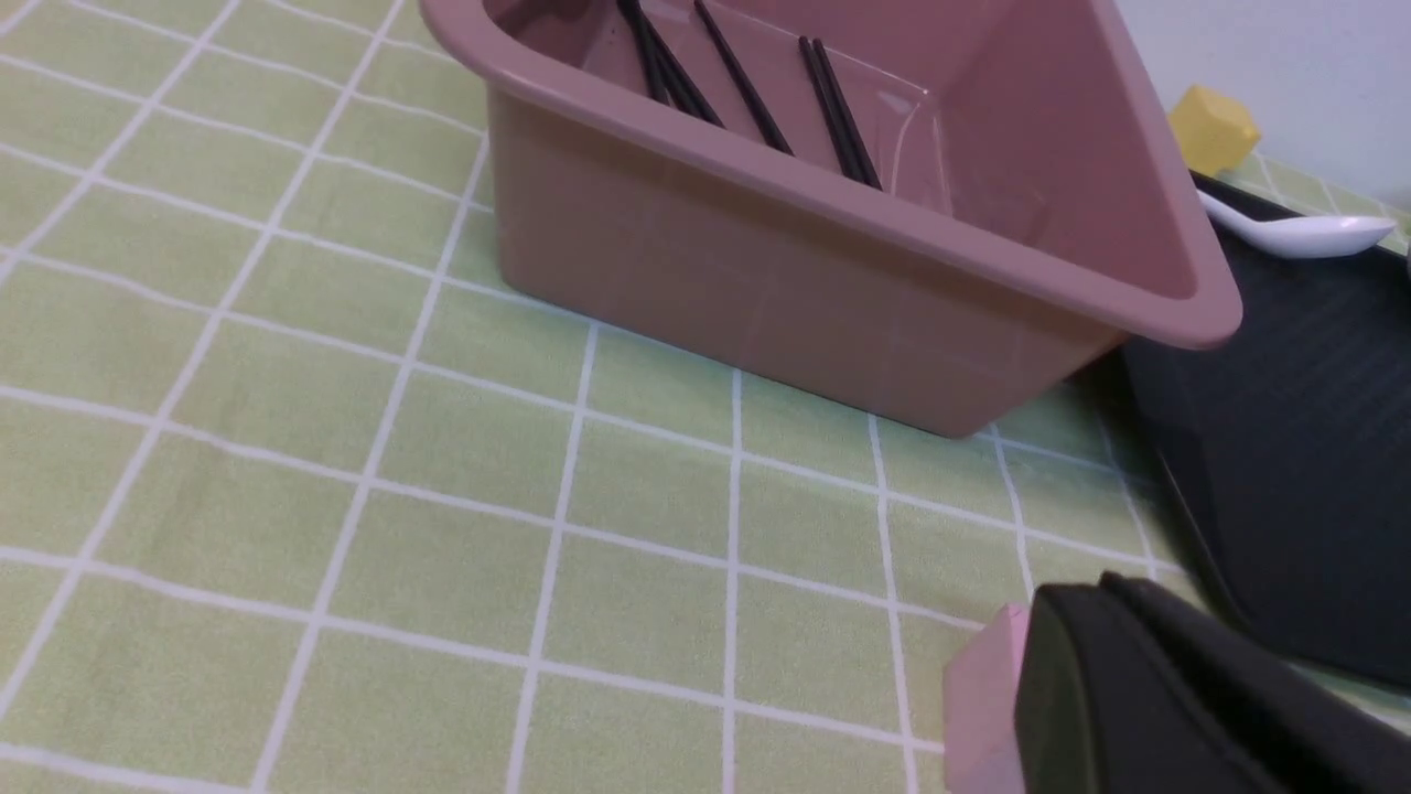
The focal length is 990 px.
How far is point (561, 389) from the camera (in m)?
0.29
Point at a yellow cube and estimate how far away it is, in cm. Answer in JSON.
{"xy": [1213, 125], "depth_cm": 54.6}
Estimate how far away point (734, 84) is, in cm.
44.5
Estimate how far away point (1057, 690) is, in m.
0.10
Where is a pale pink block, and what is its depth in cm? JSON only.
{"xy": [982, 671], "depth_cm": 25.2}
